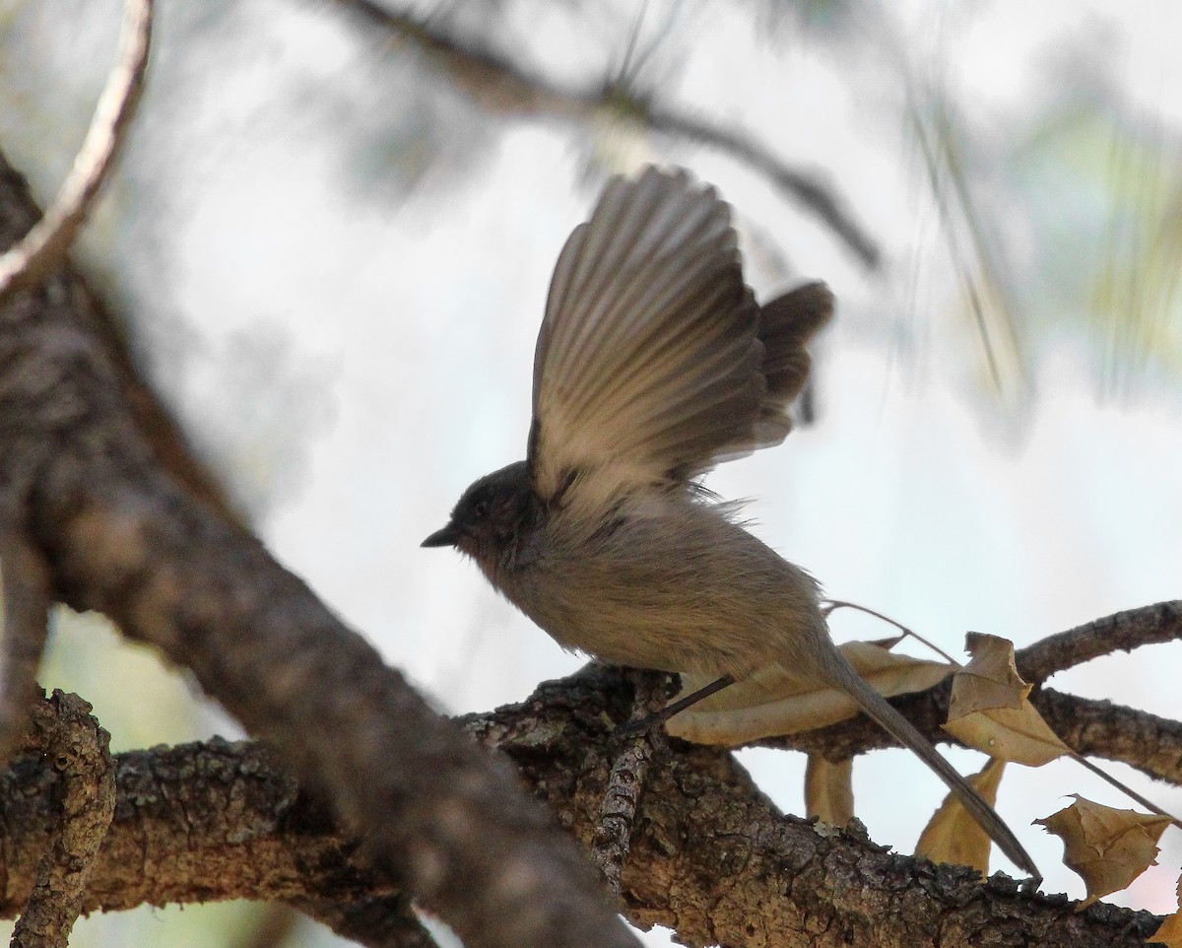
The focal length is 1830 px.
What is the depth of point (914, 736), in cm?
28.8
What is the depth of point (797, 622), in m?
0.313
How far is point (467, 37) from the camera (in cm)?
26.0
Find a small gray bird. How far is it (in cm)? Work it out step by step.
Pixel: (642, 457)
Edges: (601, 197), (1026, 871)
Size in pixels = √((1026 − 601)² + (871 − 197)²) = 797 px
Real size ≈ 13.4 cm
Distance from the camera = focal length × real size ÷ size in pixels = 1830 × 13.4 ÷ 797 = 30.8 cm
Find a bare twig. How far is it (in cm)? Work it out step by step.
Pixel: (628, 780)
Edges: (608, 884), (655, 671)
Size in pixels = √((655 − 608)² + (884 − 671)²) = 218 px
Real size ≈ 3.0 cm
Distance from the camera = focal length × real size ÷ size in pixels = 1830 × 3.0 ÷ 218 = 25.2 cm
